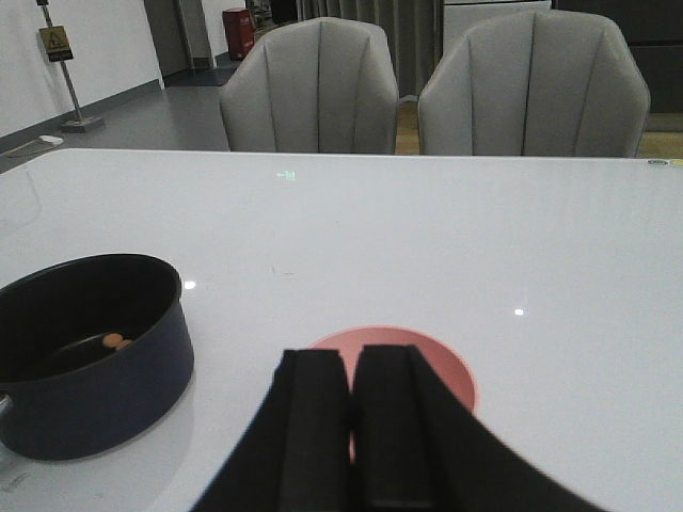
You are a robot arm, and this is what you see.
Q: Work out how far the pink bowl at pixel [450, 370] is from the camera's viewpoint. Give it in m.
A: 0.380 metres.
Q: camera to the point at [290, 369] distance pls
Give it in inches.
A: 4.0 inches.
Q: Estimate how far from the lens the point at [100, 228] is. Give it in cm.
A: 75.3 centimetres.
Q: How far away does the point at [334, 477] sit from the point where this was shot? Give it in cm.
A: 7.2 centimetres.
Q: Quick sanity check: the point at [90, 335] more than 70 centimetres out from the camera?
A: Nope.
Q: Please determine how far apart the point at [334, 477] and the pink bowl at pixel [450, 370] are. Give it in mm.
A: 324 millimetres.
